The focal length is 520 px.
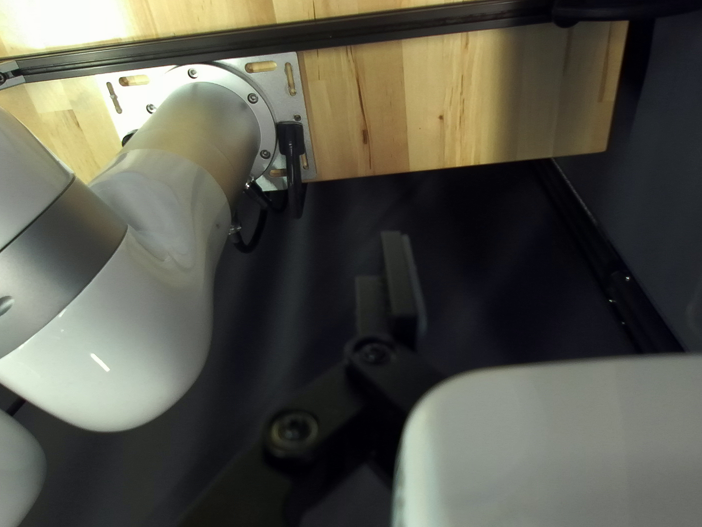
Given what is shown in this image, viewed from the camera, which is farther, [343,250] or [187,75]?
[343,250]

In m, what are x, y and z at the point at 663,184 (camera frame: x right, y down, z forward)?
(0.330, -0.084, 0.552)

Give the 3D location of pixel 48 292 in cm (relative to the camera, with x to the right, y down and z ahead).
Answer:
(-13.6, 1.3, 23.1)

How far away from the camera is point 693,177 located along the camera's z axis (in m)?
0.500

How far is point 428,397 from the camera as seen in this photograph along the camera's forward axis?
78mm

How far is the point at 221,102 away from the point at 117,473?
1.379 feet

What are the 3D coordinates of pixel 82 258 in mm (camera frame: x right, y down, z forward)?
(-124, -2, 237)

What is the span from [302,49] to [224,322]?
400mm

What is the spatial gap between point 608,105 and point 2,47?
0.555 meters

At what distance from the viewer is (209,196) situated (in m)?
0.338

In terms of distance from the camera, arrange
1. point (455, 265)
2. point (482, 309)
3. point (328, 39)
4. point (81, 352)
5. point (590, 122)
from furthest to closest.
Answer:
1. point (455, 265)
2. point (482, 309)
3. point (590, 122)
4. point (328, 39)
5. point (81, 352)

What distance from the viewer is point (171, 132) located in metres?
0.362

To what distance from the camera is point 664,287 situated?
561mm

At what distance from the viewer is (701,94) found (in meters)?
0.476

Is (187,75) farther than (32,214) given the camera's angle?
Yes

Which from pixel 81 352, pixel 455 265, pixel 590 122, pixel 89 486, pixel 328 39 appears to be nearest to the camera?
pixel 81 352

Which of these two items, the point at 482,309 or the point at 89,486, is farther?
the point at 482,309

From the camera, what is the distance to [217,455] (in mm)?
566

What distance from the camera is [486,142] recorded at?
0.508 meters

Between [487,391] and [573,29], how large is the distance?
458mm

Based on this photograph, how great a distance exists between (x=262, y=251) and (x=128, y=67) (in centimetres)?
39.7

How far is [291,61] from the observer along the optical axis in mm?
455

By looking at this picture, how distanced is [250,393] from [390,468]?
545 mm
